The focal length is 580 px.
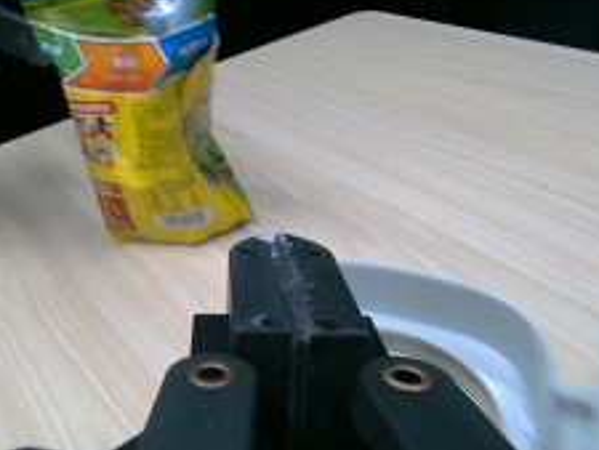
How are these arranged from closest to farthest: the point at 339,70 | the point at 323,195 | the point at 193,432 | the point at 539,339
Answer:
the point at 193,432 → the point at 539,339 → the point at 323,195 → the point at 339,70

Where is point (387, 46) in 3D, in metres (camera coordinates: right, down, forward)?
(0.087, -0.182, 0.614)

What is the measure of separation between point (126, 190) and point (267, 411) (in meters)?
0.273

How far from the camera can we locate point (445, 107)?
0.490 metres

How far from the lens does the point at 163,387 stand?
0.220ft

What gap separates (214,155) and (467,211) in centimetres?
15.8

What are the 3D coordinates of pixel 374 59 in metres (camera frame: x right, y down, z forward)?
(0.070, -0.161, 0.585)

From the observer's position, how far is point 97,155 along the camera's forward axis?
0.329m

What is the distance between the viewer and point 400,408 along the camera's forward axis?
6.6 centimetres

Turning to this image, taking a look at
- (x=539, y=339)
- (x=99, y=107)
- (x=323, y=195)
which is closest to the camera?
(x=539, y=339)

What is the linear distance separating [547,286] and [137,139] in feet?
0.749

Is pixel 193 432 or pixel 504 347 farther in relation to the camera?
pixel 504 347

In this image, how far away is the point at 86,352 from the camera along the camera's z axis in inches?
11.27

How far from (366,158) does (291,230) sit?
100 millimetres

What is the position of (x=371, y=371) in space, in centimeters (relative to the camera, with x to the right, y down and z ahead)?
(0.9, 1.8, 7.4)

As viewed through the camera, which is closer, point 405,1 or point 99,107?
point 99,107

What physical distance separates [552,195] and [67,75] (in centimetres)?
29.9

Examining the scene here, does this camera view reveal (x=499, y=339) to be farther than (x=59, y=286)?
No

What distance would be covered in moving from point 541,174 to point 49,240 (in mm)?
327

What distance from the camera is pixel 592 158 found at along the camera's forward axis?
0.412 metres

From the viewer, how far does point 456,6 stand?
4.738 feet

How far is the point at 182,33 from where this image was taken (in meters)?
0.287

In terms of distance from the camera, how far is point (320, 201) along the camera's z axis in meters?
0.390
